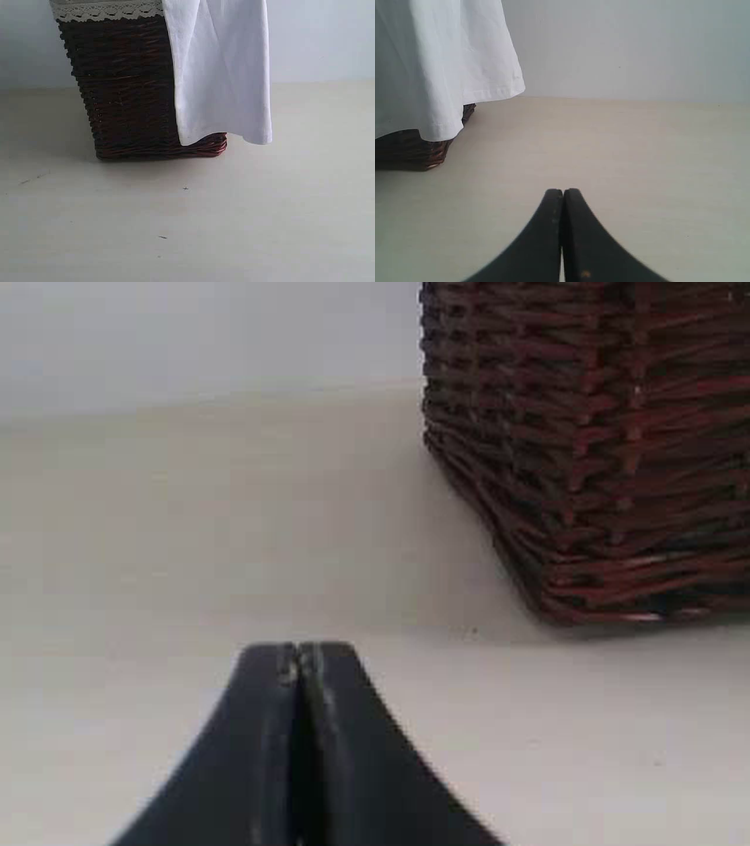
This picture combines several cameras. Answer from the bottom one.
**Question:** Is the basket near [664, 326] less than 20 centimeters from where the fingers end?
**Answer:** nope

